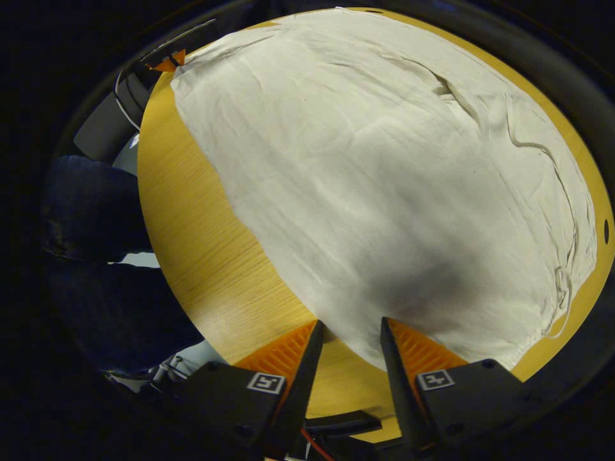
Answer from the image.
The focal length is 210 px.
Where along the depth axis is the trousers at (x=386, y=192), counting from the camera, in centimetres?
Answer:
12.2 cm
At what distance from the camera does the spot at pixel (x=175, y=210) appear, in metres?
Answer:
0.170 m
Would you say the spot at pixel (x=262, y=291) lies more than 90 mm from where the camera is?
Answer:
Yes
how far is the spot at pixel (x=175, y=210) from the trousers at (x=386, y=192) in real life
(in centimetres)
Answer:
18.7 cm
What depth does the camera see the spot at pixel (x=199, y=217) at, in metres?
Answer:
0.162 m
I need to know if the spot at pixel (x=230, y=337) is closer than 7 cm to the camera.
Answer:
No
